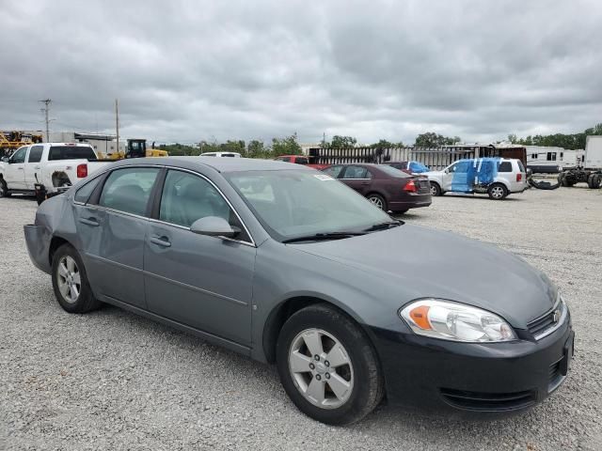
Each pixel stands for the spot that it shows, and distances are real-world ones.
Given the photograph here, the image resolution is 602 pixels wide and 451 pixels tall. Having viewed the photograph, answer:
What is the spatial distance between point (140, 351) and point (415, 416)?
212 cm

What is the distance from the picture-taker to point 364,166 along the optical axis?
44.0 ft

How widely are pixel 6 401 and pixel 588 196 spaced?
83.5 feet

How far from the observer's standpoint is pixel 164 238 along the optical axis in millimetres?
3598

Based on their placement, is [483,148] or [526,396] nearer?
[526,396]

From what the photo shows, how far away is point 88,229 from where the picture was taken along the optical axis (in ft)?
14.0

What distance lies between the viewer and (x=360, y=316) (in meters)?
2.59

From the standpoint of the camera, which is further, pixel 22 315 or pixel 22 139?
pixel 22 139

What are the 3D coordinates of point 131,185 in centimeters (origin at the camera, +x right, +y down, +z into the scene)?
(-144, -34, 415)

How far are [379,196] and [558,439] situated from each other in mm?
10344

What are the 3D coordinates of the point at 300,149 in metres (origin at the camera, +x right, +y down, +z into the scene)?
(-0.06, -8.89, 57.50)

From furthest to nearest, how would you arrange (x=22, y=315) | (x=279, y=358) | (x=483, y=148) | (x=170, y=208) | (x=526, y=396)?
1. (x=483, y=148)
2. (x=22, y=315)
3. (x=170, y=208)
4. (x=279, y=358)
5. (x=526, y=396)

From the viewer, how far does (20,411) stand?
2.93m

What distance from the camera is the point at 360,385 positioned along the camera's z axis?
260cm

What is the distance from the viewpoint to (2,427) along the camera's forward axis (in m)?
2.77

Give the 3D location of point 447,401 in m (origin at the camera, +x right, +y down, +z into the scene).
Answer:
(0.74, 0.89, 2.47)

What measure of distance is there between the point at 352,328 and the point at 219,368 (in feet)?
4.40

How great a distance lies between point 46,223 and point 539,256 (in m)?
6.97

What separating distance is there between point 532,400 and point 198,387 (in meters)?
2.03

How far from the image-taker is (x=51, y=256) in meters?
4.74

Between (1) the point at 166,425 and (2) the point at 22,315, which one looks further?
(2) the point at 22,315

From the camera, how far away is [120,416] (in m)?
2.89

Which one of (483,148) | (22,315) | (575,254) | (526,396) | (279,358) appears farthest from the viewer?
(483,148)
